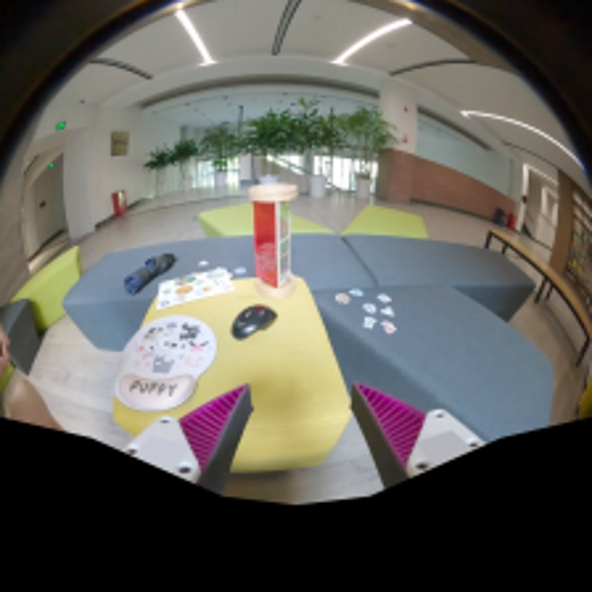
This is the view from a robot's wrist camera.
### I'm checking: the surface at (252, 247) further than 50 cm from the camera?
Yes

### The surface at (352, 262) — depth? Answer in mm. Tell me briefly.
The surface at (352, 262) has a depth from the camera of 838 mm.

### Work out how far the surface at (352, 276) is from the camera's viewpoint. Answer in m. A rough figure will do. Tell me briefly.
In this image, the depth of the surface at (352, 276) is roughly 0.76 m.

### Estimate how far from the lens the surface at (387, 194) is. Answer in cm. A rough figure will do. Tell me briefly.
The range from the camera to the surface at (387, 194) is 411 cm.

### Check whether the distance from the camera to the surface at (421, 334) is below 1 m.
Yes

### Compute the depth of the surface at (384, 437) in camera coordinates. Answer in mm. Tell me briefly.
From the viewpoint of this photo, the surface at (384, 437) is 84 mm away.

